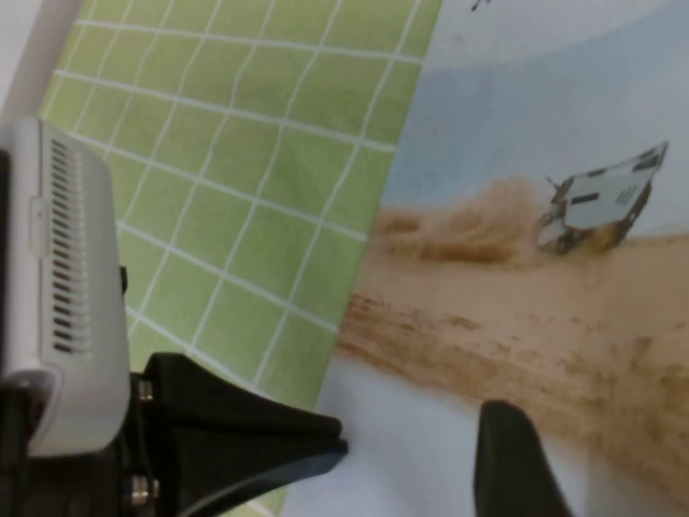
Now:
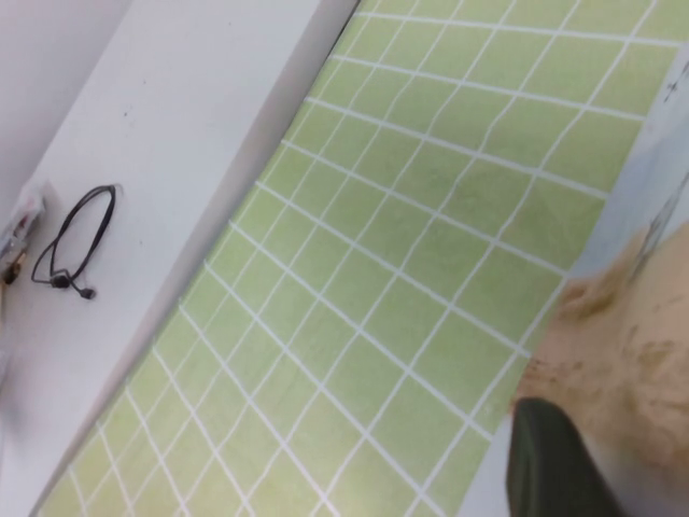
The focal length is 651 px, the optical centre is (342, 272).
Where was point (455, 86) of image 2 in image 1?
[199, 40]
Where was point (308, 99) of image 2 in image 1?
[56, 72]
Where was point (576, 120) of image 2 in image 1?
[312, 63]
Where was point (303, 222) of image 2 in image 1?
hidden
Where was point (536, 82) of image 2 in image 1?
[273, 27]
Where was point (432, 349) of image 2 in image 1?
[211, 322]
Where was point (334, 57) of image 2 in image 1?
[77, 22]
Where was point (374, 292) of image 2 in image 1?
[148, 273]
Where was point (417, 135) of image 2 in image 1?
[169, 97]
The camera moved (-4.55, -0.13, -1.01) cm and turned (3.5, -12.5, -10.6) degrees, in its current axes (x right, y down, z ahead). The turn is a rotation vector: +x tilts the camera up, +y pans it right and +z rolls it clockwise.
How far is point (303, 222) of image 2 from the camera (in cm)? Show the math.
Same point in image 1: hidden, so can't triangulate
Depth by eye ≈ 47.3 cm
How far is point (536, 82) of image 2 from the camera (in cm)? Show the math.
Same point in image 1: (273, 27)
Lens distortion: small
Corrected for the turn = (273, 27) rotated by (-3.5, 12.5, 10.6) degrees = (457, 74)
Shift in x = 457 - 536 = -79 px
Pixels from centre = 457 - 342 = 115 px
Depth = (focal length * move right - pixels from centre * move ahead) / shift = (651 * (-4.55) - 115 * (-1.01)) / (-79) = (-2962.05 - (-116.15)) / (-79) = -2845.9 / (-79) = 36.0 cm
